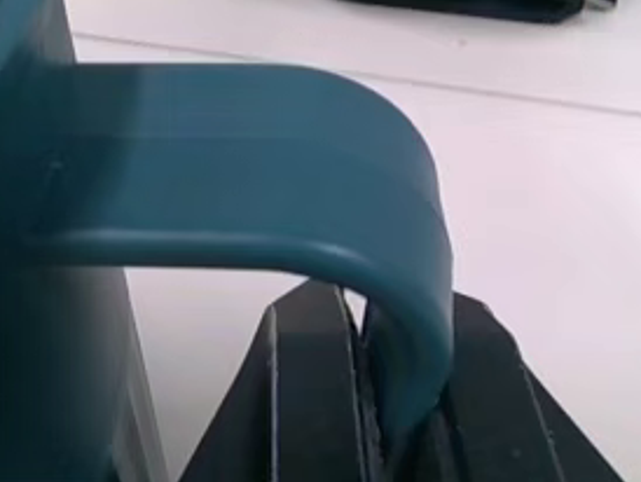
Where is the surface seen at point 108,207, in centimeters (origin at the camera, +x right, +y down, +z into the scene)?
(-1.4, -0.2, 6.0)

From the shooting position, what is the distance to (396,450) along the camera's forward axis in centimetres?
7.2

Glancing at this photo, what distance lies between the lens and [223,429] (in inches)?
2.77

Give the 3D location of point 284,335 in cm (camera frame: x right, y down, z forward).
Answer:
(-0.3, 0.8, 7.7)

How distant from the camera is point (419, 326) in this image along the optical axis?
64 mm

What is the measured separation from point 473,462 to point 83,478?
0.104ft

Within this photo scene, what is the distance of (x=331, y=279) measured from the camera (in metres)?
0.061

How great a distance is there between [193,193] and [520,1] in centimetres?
29.4

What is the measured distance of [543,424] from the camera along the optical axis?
0.225ft

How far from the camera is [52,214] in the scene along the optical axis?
5.9 cm

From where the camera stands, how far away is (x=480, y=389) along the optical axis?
2.79 inches

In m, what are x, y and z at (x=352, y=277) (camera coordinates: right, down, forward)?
(0.002, 0.002, 0.061)

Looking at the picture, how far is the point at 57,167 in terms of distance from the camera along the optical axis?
62mm

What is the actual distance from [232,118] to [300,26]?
0.814 feet

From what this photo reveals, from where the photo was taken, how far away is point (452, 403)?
0.227 feet
